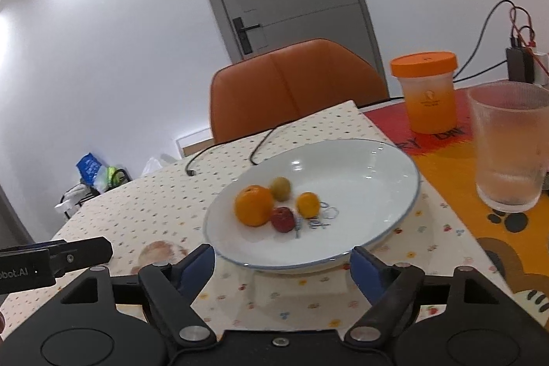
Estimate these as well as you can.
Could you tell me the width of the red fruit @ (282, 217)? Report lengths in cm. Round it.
approximately 2 centimeters
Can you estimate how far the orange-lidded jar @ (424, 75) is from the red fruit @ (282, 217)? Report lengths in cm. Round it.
approximately 25 centimeters
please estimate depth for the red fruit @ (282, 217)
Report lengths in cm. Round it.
approximately 27 centimeters
